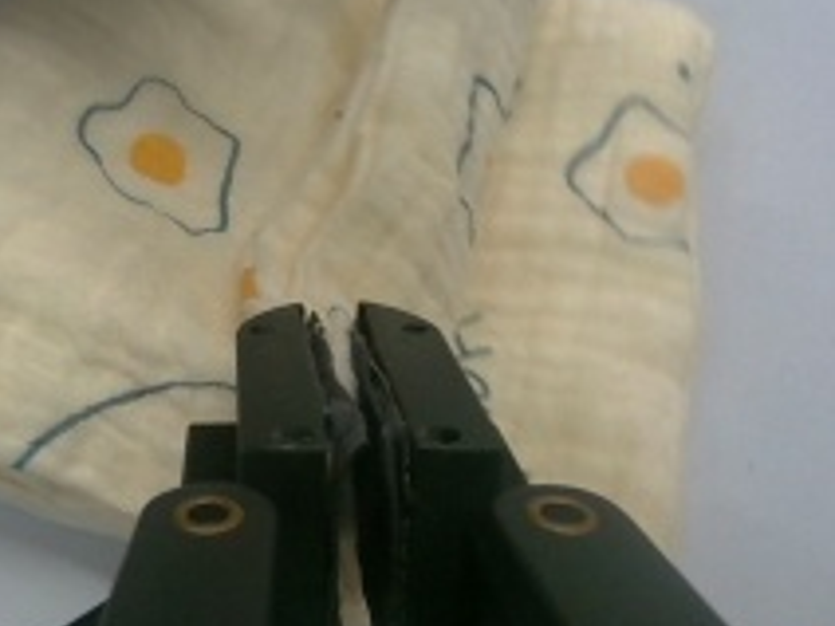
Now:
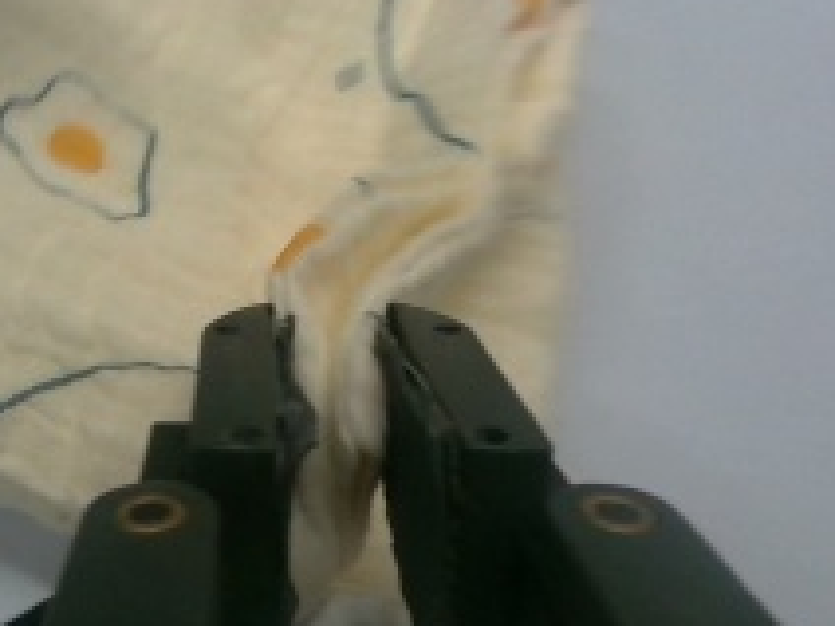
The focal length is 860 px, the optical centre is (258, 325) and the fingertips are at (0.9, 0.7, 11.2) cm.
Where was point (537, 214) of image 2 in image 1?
[665, 242]
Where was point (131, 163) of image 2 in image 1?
[213, 175]
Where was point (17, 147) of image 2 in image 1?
[99, 154]
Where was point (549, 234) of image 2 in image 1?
[679, 264]
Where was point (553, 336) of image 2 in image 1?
[685, 375]
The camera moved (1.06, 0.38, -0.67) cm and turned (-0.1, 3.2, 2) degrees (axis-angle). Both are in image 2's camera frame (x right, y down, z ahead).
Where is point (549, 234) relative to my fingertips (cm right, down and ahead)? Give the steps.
In image 1: (679, 264)
Lens distortion: small
Corrected for the turn = (679, 264) rotated by (0.1, -3.2, -2) degrees = (619, 251)
Parallax in x = 619 − 549 = 70 px
Pixels from centre = 619 − 258 = 361 px
Depth = (focal length × move right − pixels from centre × move ahead) ÷ parallax = (860 × 1.06 − 361 × (-0.67)) ÷ 70 = (911.6 − (-241.87)) ÷ 70 = 1153.47 ÷ 70 = 16.5 cm
Right of the camera = (x − centre x) × depth ÷ focal length = (549 − 258) × 16.5 ÷ 860 = 5.6 cm
Down from the camera = (y − centre y) × depth ÷ focal length = (234 − 325) × 16.5 ÷ 860 = -1.7 cm
From the fingertips = (right, down, depth) − fingertips = (5.6, -1.7, 16.5) − (0.9, 0.7, 11.2) = (4.7, -2.4, 5.3) cm
Between the fingers? no
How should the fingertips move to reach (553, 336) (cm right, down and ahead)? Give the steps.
In image 1: (685, 375)
Lens distortion: small
Corrected for the turn = (685, 375) rotated by (0.1, -3.2, -2) degrees = (628, 359)
Parallax in x = 628 − 553 = 75 px
Pixels from centre = 628 − 258 = 370 px
Depth = (focal length × move right − pixels from centre × move ahead) ÷ parallax = (860 × 1.06 − 370 × (-0.67)) ÷ 75 = (911.6 − (-247.9)) ÷ 75 = 1159.5 ÷ 75 = 15.5 cm
Right of the camera = (x − centre x) × depth ÷ focal length = (553 − 258) × 15.5 ÷ 860 = 5.3 cm
Down from the camera = (y − centre y) × depth ÷ focal length = (336 − 325) × 15.5 ÷ 860 = 0.2 cm
From the fingertips = (right, down, depth) − fingertips = (5.3, 0.2, 15.5) − (0.9, 0.7, 11.2) = (4.4, -0.5, 4.3) cm
Between the fingers? no
